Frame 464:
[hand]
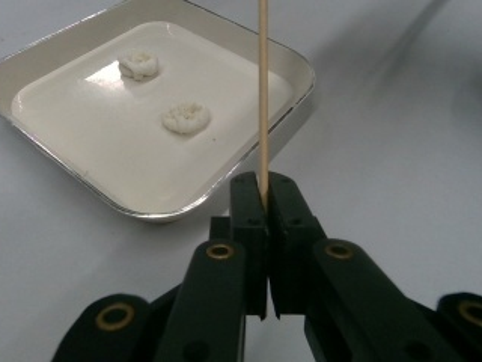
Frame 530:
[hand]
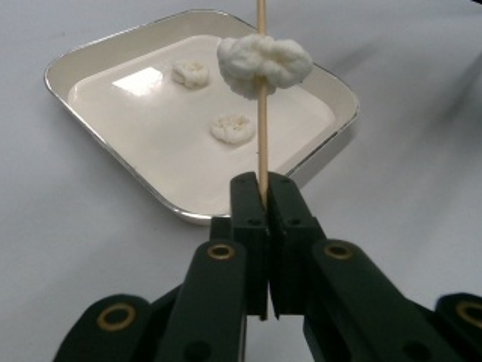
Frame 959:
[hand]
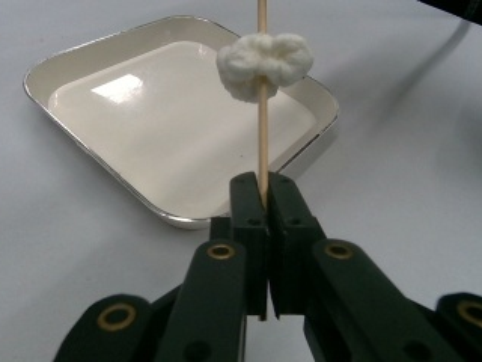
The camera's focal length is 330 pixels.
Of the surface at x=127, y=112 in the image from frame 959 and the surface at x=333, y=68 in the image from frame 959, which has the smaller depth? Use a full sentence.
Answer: For the surface at x=127, y=112 in the image from frame 959 versus the surface at x=333, y=68 in the image from frame 959, closer to the camera is the surface at x=127, y=112 in the image from frame 959.
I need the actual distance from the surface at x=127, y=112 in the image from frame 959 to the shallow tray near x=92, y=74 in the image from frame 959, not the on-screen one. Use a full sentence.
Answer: The Euclidean distance from the surface at x=127, y=112 in the image from frame 959 to the shallow tray near x=92, y=74 in the image from frame 959 measures 4.4 cm.
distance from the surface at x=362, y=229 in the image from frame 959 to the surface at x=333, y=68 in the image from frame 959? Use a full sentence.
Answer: The direct distance between the surface at x=362, y=229 in the image from frame 959 and the surface at x=333, y=68 in the image from frame 959 works out to 16.3 cm.
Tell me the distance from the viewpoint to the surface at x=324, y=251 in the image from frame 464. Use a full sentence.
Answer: The surface at x=324, y=251 in the image from frame 464 sits 7.0 cm from the camera.
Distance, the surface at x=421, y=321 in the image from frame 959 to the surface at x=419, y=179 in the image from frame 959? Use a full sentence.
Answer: The surface at x=419, y=179 in the image from frame 959 lies at a distance from the surface at x=421, y=321 in the image from frame 959 of about 18.5 cm.
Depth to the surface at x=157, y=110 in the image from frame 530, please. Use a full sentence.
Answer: The distance from the camera to the surface at x=157, y=110 in the image from frame 530 comes out to 20.0 cm.
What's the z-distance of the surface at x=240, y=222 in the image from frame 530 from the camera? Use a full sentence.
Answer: The surface at x=240, y=222 in the image from frame 530 lies at roughly 7.8 cm from the camera.
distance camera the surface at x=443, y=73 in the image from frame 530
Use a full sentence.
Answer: The range from the camera to the surface at x=443, y=73 in the image from frame 530 is 29.1 cm.
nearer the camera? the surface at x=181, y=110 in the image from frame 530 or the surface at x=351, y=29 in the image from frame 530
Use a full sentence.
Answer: In the comparison between the surface at x=181, y=110 in the image from frame 530 and the surface at x=351, y=29 in the image from frame 530, the closer to the camera is the surface at x=181, y=110 in the image from frame 530.
